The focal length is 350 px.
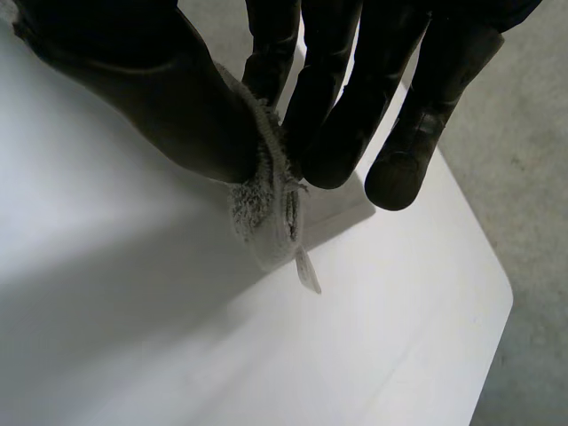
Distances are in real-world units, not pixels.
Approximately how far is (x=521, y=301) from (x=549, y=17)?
50.8 centimetres

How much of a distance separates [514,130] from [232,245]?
0.578 metres

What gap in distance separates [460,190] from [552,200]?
0.148 meters

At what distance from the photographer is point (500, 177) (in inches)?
25.55

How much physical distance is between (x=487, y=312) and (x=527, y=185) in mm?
241

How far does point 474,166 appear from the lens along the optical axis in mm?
673

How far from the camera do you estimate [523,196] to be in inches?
24.94

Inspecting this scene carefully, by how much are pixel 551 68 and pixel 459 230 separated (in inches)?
11.68

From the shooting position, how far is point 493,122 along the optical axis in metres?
0.632

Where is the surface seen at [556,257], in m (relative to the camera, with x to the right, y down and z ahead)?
(0.499, 0.087, 0.627)

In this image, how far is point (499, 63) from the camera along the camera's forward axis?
602mm

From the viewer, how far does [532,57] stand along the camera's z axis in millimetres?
571

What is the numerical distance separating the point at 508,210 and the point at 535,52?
27.4 cm

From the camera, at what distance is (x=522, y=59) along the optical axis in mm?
581

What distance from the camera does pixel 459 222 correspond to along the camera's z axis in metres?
0.635

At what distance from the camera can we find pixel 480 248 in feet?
2.151

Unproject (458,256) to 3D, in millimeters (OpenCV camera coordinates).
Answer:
(299, 78, 587)

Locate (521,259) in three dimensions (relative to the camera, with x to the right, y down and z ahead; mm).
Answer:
(462, 95, 666)
